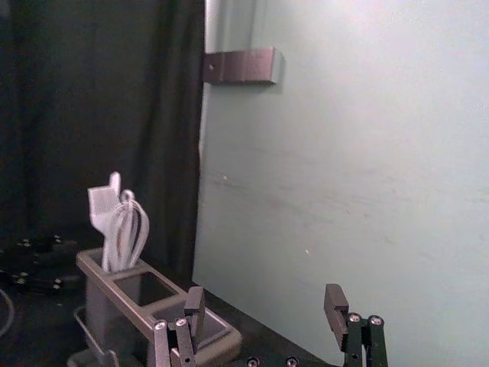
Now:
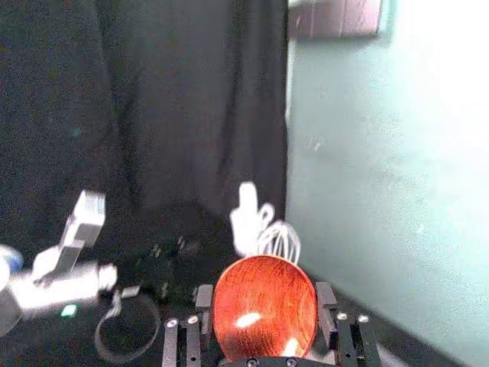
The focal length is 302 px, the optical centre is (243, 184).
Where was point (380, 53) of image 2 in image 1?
[274, 98]
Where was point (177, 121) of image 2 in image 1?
[88, 140]
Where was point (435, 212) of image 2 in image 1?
[317, 234]
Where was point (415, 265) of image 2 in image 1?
[303, 286]
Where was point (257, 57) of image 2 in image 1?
[174, 92]
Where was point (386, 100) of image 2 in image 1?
[279, 137]
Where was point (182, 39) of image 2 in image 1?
[101, 65]
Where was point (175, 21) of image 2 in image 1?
[95, 49]
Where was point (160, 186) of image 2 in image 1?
[63, 203]
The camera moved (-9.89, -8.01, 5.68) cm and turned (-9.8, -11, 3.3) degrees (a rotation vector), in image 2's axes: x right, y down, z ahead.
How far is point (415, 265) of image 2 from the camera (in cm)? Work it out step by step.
Match in image 1: (303, 286)
Lens distortion: small
Without the rotation = (303, 286) rotated by (9.8, 11, -3.3) degrees = (367, 230)
Shift in x = 367 - 415 = -48 px
Pixels from centre = 367 - 243 = 124 px
Depth = (focal length × move right - pixels from centre × move ahead) / shift = (302 × (-9.89) - 124 × 5.68) / (-48) = (-2986.78 - 704.32) / (-48) = -3691.1 / (-48) = 76.9 cm
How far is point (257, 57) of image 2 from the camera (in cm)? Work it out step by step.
Match in image 1: (174, 92)
Lens distortion: small
Without the rotation = (174, 92) rotated by (9.8, 11, -3.3) degrees = (224, 38)
Shift in x = 224 - 257 = -33 px
Pixels from centre = 224 - 243 = -19 px
Depth = (focal length × move right - pixels from centre × move ahead) / shift = (302 × (-9.89) - (-19) × 5.68) / (-33) = (-2986.78 - (-107.92)) / (-33) = -2878.86 / (-33) = 87.2 cm
